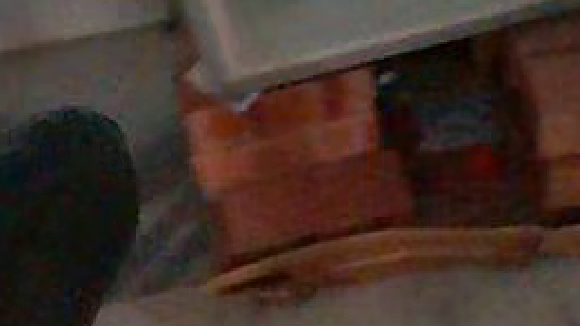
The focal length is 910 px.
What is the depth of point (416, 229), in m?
0.935
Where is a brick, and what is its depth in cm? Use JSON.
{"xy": [361, 194], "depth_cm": 99.5}
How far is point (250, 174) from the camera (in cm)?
99.5
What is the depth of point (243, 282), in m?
0.959
